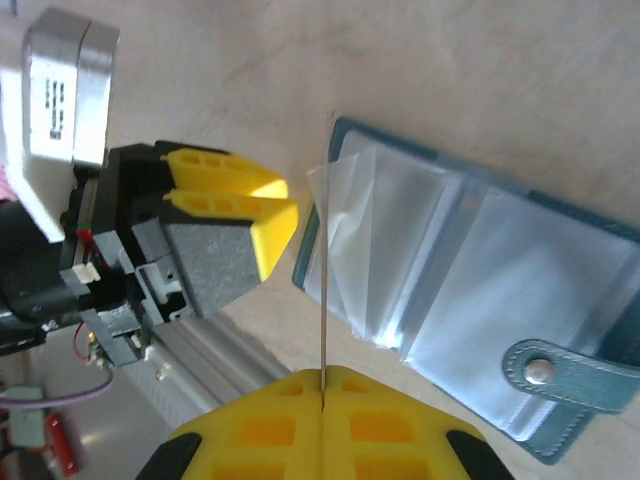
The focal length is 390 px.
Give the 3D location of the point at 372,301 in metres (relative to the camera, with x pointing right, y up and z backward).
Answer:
(0.029, -0.031, -0.201)

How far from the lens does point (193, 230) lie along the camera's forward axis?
15.9 cm

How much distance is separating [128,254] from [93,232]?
0.050ft

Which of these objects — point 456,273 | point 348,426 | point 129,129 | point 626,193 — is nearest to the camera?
point 348,426

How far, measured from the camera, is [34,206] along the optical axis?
0.14m

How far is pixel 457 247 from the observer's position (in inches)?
6.64

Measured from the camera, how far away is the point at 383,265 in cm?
19.2

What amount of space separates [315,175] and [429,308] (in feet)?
0.31

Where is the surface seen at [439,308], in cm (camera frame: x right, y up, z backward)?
(5.7, -3.1, -17.9)

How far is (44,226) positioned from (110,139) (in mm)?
265

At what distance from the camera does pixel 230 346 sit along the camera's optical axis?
12.23 inches

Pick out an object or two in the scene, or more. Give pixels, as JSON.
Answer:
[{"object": "single card", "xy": [322, 251]}]

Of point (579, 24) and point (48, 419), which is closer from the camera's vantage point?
point (579, 24)

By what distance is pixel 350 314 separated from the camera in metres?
0.21

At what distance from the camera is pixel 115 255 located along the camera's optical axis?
151 millimetres

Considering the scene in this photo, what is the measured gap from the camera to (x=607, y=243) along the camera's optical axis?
0.448 ft

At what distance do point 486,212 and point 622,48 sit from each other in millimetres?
69

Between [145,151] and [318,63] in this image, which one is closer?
[145,151]
